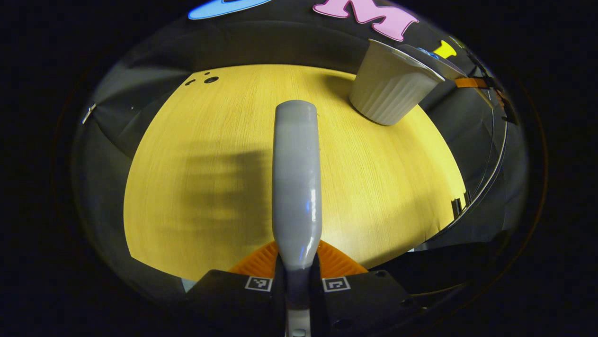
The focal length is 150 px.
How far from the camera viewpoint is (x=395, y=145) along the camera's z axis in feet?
1.036

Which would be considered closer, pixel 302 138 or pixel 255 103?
pixel 302 138

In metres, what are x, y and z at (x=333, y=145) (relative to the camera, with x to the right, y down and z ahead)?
(0.065, -0.050, 0.281)

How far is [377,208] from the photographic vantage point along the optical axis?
23.5cm

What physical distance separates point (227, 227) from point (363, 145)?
0.988 ft

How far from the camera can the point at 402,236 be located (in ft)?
0.713

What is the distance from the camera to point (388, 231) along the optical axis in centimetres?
21.9

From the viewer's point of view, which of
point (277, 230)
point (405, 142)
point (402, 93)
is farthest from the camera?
point (405, 142)

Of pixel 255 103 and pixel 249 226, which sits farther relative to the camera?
pixel 255 103

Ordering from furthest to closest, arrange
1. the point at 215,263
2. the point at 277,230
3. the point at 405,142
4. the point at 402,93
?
1. the point at 405,142
2. the point at 402,93
3. the point at 215,263
4. the point at 277,230

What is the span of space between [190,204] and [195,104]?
0.887ft

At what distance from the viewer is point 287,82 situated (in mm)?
357

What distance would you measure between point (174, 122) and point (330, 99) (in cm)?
39.3

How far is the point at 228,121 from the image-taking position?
26.7cm

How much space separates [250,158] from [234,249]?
167 mm

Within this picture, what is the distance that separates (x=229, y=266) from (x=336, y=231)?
17.9cm

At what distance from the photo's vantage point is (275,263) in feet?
0.300

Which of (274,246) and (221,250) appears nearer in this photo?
(274,246)

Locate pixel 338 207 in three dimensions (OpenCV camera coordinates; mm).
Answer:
(63, 71, 229)

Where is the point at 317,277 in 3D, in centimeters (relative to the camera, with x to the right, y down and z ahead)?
(1.2, 7.9, 7.2)

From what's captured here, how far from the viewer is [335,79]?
415 mm

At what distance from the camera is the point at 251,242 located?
0.188m

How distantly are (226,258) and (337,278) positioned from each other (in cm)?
18.4
